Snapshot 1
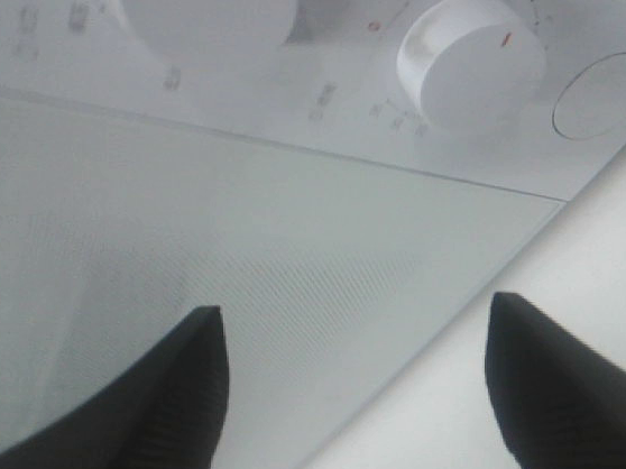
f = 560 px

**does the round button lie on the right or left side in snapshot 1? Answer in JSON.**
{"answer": "right"}

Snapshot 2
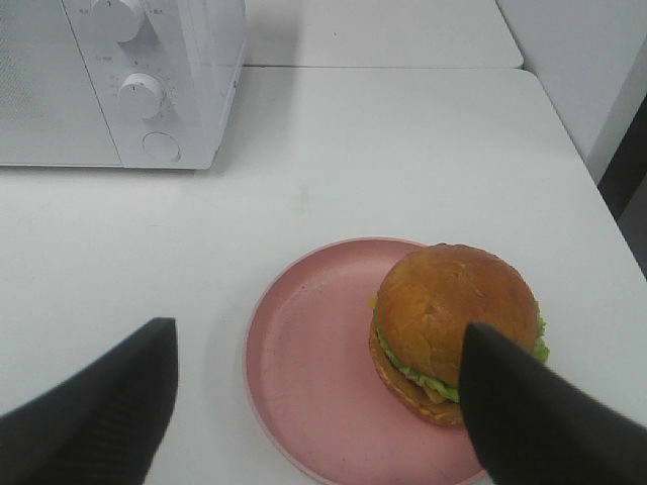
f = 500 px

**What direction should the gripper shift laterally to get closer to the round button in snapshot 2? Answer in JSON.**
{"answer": "left"}

